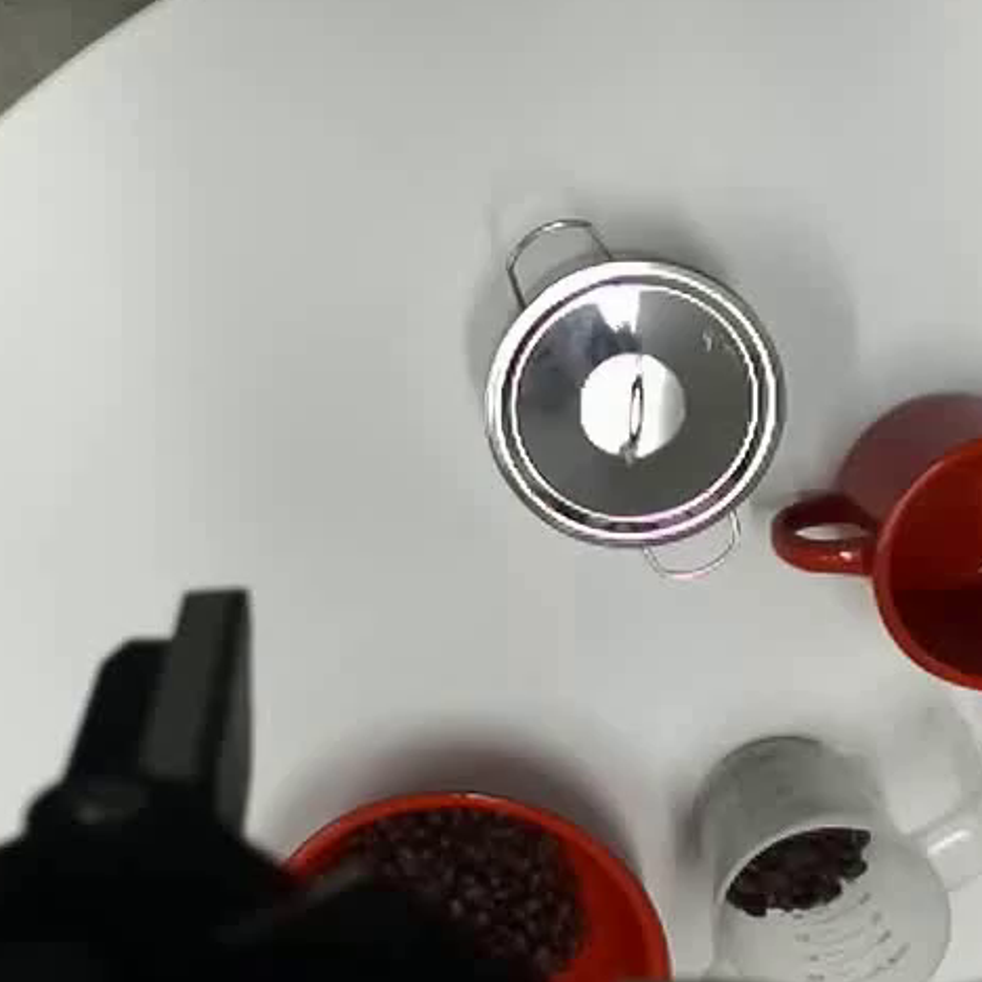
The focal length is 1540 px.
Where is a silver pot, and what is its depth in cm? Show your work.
Location: (630, 380)
Edge pixels: (498, 345), (771, 459)
Span in pixels = sqrt((771 - 498)^2 + (459 - 345)^2) = 296 px
True span ≈ 10.2 cm
Distance = focal length * true span / span in pixels = 1540 * 10.2 / 296 = 53.1 cm
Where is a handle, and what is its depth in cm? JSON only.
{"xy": [825, 552], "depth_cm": 54.1}
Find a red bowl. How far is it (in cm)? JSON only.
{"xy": [620, 947], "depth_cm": 63.2}
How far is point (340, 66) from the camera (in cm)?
56.6
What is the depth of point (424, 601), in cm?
62.2
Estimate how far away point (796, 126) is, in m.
0.561
